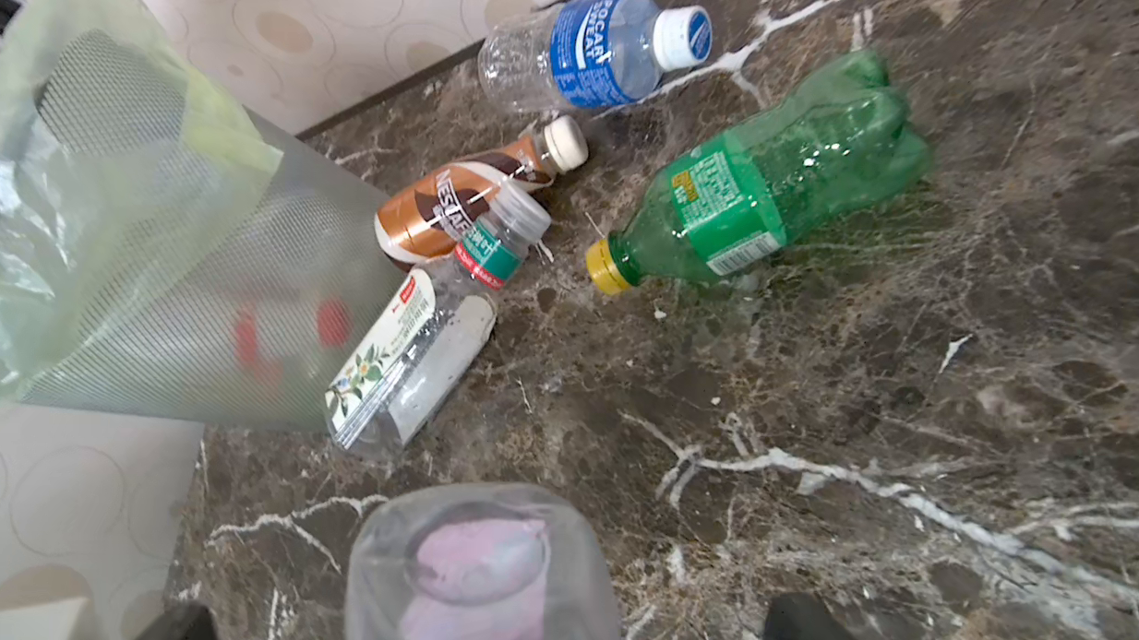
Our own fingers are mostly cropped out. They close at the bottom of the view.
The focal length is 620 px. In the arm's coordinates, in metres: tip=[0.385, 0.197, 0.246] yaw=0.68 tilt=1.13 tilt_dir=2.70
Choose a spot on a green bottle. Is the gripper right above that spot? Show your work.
Green bottle: pixel (756, 188)
Spot straight below the gripper: (883, 621)
Offset right in the picture ≈ 0.007 m, ignoring height (the point only appears left of the landing spot because of the viewpoint)
Offset up in the picture ≈ 0.160 m
Picture right, in the arm's axes = (cos(yaw), sin(yaw)) = (cos(0.68), sin(0.68)) = (0.778, 0.629)
Picture up, in the arm's axes = (-sin(yaw), cos(yaw)) = (-0.629, 0.778)
Move = offset right * picture right + offset up * picture up = 0.007 * (0.778, 0.629) + 0.160 * (-0.629, 0.778) = (-0.095, 0.129) m
New position = tip + move = (0.385, 0.197) + (-0.095, 0.129) = (0.290, 0.326) m
Length of the move = sqrt((-0.095)^2 + 0.129^2) = 0.160 m
Lined up (within 0.02 m)? 0.160 >= 0.02, so no
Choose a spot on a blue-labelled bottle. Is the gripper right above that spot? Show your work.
Blue-labelled bottle: pixel (594, 45)
Spot straight below the gripper: (883, 621)
Offset right in the picture ≈ -0.060 m
Offset up in the picture ≈ 0.284 m
Picture right, in the arm's axes = (cos(yaw), sin(yaw)) = (cos(0.68), sin(0.68)) = (0.778, 0.629)
Picture up, in the arm's axes = (-sin(yaw), cos(yaw)) = (-0.629, 0.778)
Move = offset right * picture right + offset up * picture up = -0.060 * (0.778, 0.629) + 0.284 * (-0.629, 0.778) = (-0.225, 0.183) m
New position = tip + move = (0.385, 0.197) + (-0.225, 0.183) = (0.160, 0.380) m
Length of the move = sqrt((-0.225)^2 + 0.183^2) = 0.290 m
Lined up (within 0.02 m)? 0.290 >= 0.02, so no
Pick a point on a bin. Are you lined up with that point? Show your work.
Bin: pixel (142, 228)
Spot straight below the gripper: (883, 621)
Offset right in the picture ≈ -0.260 m
Offset up in the picture ≈ 0.182 m
Picture right, in the arm's axes = (cos(yaw), sin(yaw)) = (cos(0.68), sin(0.68)) = (0.778, 0.629)
Picture up, in the arm's axes = (-sin(yaw), cos(yaw)) = (-0.629, 0.778)
Move = offset right * picture right + offset up * picture up = -0.260 * (0.778, 0.629) + 0.182 * (-0.629, 0.778) = (-0.317, -0.022) m
New position = tip + move = (0.385, 0.197) + (-0.317, -0.022) = (0.068, 0.175) m
Length of the move = sqrt((-0.317)^2 + (-0.022)^2) = 0.318 m
Lined up (within 0.02 m)? 0.318 >= 0.02, so no
